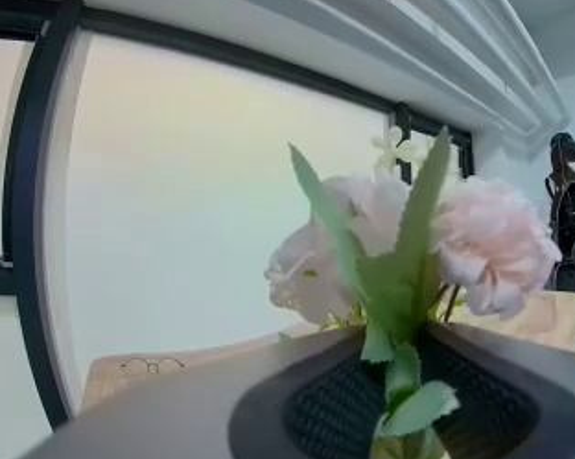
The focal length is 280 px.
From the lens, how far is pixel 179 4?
779 millimetres

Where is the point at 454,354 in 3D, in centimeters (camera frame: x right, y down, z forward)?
(4.8, 4.2, 7.4)

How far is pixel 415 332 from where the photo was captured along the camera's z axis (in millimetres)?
96

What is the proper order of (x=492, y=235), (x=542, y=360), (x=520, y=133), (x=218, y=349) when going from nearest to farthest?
(x=542, y=360)
(x=492, y=235)
(x=218, y=349)
(x=520, y=133)

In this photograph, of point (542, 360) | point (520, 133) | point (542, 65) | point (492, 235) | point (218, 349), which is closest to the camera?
point (542, 360)

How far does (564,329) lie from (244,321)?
3.651ft

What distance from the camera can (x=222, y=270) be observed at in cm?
114.3

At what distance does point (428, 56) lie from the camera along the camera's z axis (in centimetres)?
116.7

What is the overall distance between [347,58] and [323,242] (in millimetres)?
1189

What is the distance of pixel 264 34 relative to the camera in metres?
0.92

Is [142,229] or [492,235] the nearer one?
[492,235]

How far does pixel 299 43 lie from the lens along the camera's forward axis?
3.159 ft

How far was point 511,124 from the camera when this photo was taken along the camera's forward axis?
1.77m

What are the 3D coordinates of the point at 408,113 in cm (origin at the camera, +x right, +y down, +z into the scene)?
(68.4, -69.4, 144.5)

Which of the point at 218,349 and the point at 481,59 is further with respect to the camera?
the point at 481,59

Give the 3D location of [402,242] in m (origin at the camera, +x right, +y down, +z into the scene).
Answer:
(0.039, 0.005, 0.091)

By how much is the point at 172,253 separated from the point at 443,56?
5.275 ft

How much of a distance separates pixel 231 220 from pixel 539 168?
2820 mm

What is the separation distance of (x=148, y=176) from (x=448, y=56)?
5.097ft

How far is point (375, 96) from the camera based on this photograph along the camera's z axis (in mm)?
1363

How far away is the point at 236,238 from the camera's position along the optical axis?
3.814ft

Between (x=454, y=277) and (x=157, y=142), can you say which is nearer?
(x=454, y=277)

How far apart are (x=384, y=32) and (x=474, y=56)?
26.32 inches
